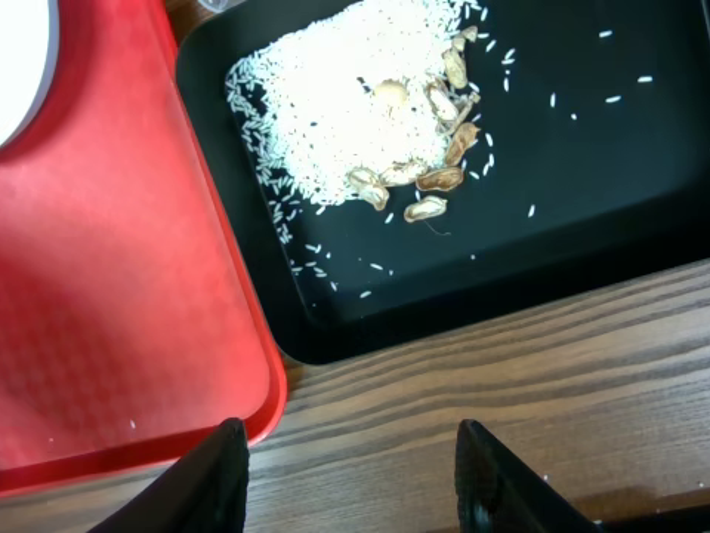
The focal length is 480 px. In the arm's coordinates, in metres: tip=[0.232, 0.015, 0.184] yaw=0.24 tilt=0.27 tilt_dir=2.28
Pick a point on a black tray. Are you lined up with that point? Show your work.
Black tray: pixel (707, 135)
Spot straight below the gripper: (393, 265)
Offset right in the picture: about 0.160 m
Offset up in the picture: about 0.073 m
Picture right, in the arm's axes = (cos(yaw), sin(yaw)) = (cos(0.24), sin(0.24)) = (0.971, 0.238)
Picture up, in the arm's axes = (-sin(yaw), cos(yaw)) = (-0.238, 0.971)
Move = offset right * picture right + offset up * picture up = 0.160 * (0.971, 0.238) + 0.073 * (-0.238, 0.971) = (0.138, 0.109) m
Target = tip + move = (0.232, 0.015) + (0.138, 0.109) = (0.370, 0.124) m
Length of the move = sqrt(0.138^2 + 0.109^2) = 0.176 m
Lined up (within 0.02 m)? 0.176 >= 0.02, so no
